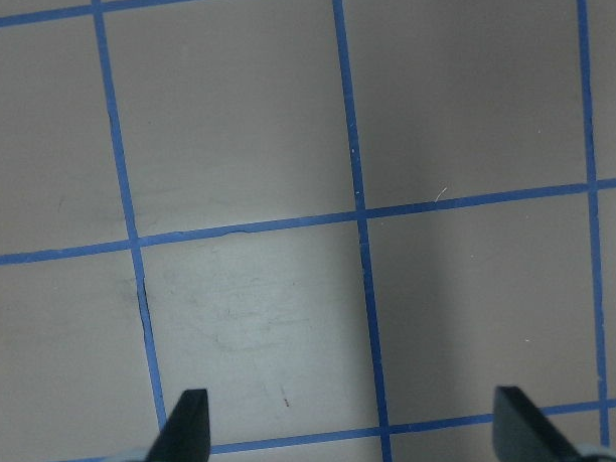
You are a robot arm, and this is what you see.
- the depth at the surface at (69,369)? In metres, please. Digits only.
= 0.509
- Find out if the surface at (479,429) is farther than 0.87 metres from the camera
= no
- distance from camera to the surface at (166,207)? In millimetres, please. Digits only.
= 488
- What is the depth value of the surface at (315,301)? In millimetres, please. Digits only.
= 497
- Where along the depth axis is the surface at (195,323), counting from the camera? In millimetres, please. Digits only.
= 501
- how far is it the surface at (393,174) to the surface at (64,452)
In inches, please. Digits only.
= 18.6
